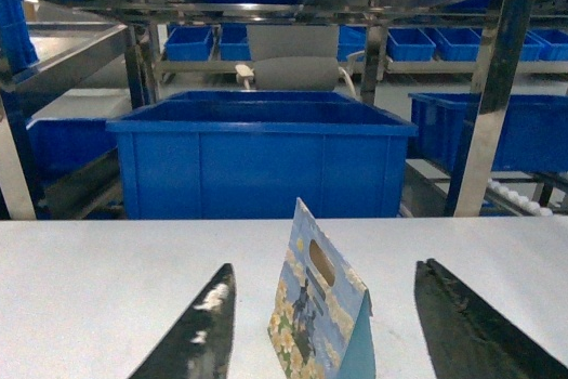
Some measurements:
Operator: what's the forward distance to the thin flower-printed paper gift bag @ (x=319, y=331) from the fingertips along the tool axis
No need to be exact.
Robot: Approx. 0.16 meters.
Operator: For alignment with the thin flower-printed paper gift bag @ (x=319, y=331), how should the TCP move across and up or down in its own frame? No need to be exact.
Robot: Right: 0.02 meters and down: 0.21 meters.
